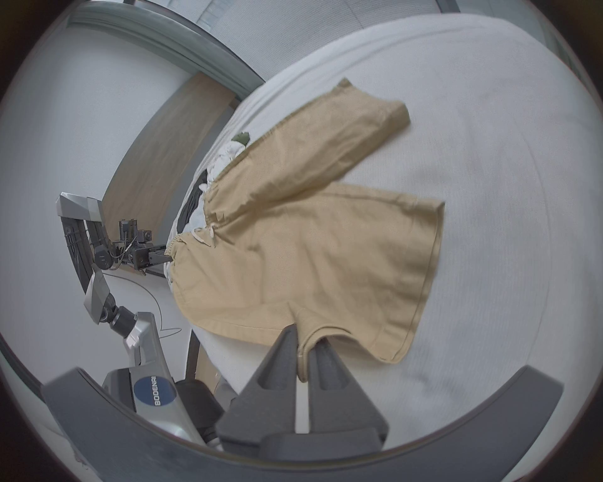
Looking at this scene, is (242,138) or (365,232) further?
(242,138)

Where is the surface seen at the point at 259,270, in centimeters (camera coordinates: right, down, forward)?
(-5.5, 3.9, 21.5)

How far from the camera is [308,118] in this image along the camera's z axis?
27.9cm

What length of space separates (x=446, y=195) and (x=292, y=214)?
17.5cm

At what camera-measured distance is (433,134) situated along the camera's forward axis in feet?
0.41

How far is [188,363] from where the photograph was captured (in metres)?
0.98

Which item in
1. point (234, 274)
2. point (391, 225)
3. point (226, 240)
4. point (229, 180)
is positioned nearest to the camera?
point (391, 225)

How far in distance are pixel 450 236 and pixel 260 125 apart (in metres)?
0.58

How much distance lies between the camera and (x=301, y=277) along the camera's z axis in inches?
6.74

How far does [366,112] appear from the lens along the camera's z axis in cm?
16.0

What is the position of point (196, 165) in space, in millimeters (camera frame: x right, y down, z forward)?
(-694, -511, 912)

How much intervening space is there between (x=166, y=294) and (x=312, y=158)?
1.28 meters

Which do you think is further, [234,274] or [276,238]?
[234,274]

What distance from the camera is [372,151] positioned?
171 millimetres

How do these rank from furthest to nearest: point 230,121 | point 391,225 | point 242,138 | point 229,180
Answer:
point 230,121, point 242,138, point 229,180, point 391,225

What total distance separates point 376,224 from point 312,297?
9.3 cm

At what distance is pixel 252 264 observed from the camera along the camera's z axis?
229mm

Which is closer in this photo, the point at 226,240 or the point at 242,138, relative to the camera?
the point at 226,240

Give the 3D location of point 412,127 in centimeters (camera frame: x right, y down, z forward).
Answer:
(13.0, -13.3, 14.2)

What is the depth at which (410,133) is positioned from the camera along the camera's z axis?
5.61 inches

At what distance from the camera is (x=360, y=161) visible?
0.18 meters

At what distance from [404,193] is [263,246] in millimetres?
180

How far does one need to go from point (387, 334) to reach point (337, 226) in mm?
108
